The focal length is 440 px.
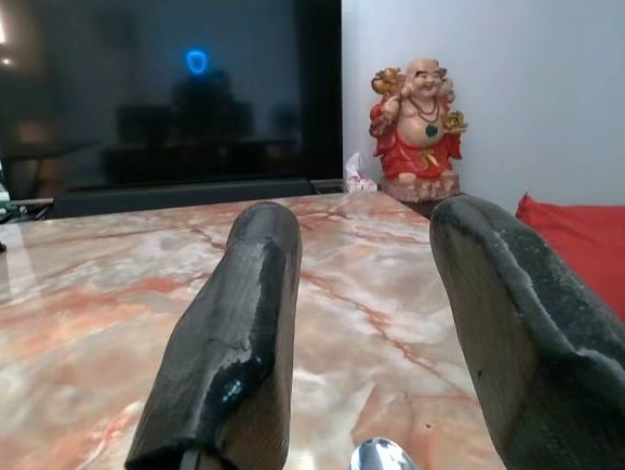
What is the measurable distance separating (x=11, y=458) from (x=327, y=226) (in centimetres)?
50.2

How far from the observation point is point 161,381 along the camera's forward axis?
0.063 m

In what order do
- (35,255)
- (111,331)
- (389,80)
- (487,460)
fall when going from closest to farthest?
(487,460) → (111,331) → (35,255) → (389,80)

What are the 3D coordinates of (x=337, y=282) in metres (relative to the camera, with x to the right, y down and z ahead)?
(0.029, 0.054, 0.502)

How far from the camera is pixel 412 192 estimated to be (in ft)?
4.694

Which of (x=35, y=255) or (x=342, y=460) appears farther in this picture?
(x=35, y=255)

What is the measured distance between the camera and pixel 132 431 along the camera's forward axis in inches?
11.42

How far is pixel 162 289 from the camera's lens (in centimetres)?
49.9

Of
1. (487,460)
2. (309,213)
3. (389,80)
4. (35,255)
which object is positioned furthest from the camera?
(389,80)

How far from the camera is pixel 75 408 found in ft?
1.031

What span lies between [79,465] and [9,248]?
538 millimetres

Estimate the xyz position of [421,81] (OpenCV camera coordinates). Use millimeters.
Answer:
(351, -498, 1385)

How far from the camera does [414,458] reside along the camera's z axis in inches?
10.40

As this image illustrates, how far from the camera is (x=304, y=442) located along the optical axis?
279 mm

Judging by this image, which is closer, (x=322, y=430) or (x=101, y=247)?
(x=322, y=430)

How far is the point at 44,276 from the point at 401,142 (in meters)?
1.155

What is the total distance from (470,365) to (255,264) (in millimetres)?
49

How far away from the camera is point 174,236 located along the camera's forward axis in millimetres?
684

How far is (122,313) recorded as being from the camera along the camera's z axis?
448 millimetres

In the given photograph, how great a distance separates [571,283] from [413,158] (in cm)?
143.8

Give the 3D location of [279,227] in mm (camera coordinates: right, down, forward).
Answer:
(-7, -2, 88)

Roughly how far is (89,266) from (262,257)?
0.582 m
